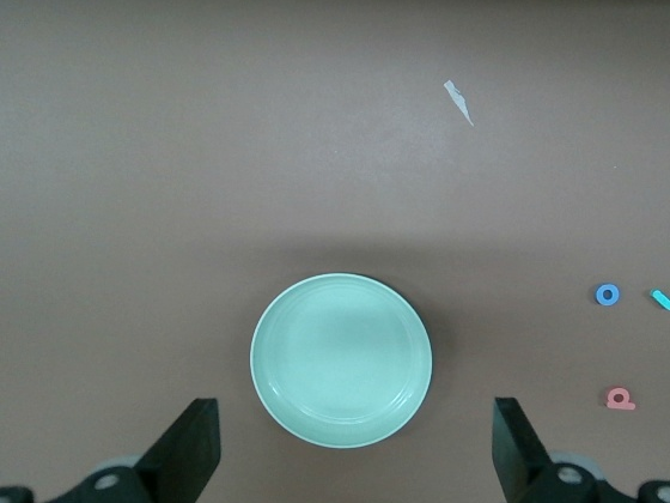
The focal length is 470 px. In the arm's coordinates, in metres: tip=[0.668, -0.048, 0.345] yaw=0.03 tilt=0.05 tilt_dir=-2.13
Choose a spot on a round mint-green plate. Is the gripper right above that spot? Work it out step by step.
Round mint-green plate: pixel (341, 347)
Spot straight below the gripper: (386, 247)
Error right in the image ≈ -0.052 m
Error up in the image ≈ -0.111 m
Image right, in the arm's axes = (cos(yaw), sin(yaw)) = (cos(0.03), sin(0.03)) = (1.000, 0.030)
Image up, in the arm's axes = (-sin(yaw), cos(yaw)) = (-0.030, 1.000)
Move = error right × image right + error up × image up = -0.052 × (1.000, 0.030) + (-0.111) × (-0.030, 1.000) = (-0.049, -0.113) m
Target = tip + move = (0.668, -0.048) + (-0.049, -0.113) = (0.619, -0.161) m
Length of the move = √((-0.049)² + (-0.113)²) = 0.123 m
Lined up (within 0.02 m)? 0.123 ≥ 0.02, so no
